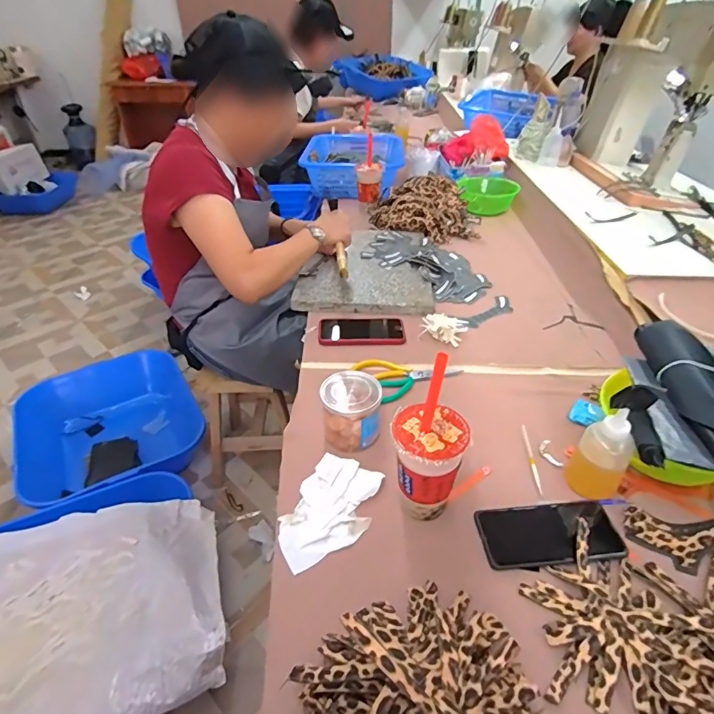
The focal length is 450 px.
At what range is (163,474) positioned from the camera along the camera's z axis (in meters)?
1.20

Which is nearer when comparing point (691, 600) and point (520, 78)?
point (691, 600)

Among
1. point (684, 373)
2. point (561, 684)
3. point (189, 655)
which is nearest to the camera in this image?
point (561, 684)

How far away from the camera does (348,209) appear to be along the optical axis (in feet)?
4.64

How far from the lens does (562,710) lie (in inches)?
16.03

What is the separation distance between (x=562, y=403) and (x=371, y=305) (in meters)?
0.41

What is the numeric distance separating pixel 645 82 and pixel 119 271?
100.80 inches

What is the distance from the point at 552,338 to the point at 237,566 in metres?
1.01

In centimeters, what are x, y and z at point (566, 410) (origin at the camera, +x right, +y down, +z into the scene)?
(32.9, 8.4, 70.7)

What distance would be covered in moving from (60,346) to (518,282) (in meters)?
1.99

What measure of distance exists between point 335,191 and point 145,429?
3.546 feet

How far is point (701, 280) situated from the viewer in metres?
0.88

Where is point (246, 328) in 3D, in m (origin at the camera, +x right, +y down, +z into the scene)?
(-0.258, -0.068, 1.052)

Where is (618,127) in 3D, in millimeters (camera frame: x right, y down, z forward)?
(828, -727, 1424)

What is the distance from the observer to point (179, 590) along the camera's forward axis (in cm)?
91.5

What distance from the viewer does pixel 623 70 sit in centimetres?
136.0

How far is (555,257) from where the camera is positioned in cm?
112.2

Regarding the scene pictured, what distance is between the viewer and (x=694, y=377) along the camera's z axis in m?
0.57

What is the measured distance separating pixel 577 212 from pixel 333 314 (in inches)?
27.58

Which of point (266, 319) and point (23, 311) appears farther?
point (23, 311)

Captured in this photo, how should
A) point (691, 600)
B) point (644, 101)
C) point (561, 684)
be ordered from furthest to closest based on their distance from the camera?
point (644, 101)
point (691, 600)
point (561, 684)

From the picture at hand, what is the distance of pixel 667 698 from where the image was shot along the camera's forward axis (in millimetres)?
401
